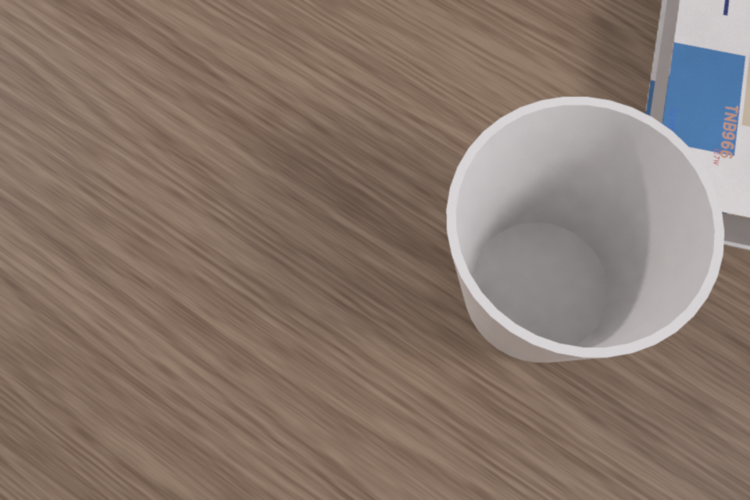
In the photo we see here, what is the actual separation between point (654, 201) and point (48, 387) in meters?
0.244

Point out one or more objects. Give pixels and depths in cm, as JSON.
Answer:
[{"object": "cup", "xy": [582, 231], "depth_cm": 34.5}]

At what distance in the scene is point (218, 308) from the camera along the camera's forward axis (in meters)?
0.346

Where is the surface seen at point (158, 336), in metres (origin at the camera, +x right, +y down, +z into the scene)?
(-0.088, 0.035, 0.343)

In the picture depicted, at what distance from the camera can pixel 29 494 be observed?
32.5 cm

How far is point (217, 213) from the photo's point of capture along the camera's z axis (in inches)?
14.12

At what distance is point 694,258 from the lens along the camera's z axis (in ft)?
0.903

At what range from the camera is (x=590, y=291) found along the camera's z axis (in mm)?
343

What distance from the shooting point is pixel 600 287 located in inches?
13.52

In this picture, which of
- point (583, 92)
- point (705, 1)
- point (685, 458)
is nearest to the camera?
point (685, 458)

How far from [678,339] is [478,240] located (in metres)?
0.091

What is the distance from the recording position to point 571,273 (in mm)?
345

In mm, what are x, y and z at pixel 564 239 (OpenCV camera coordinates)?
(79, -4, 350)

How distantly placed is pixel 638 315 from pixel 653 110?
11.1 centimetres

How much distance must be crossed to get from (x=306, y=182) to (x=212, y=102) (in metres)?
0.058

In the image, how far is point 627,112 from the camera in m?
0.278

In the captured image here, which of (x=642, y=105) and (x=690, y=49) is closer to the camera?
(x=690, y=49)

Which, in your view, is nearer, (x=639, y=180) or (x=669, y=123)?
(x=639, y=180)
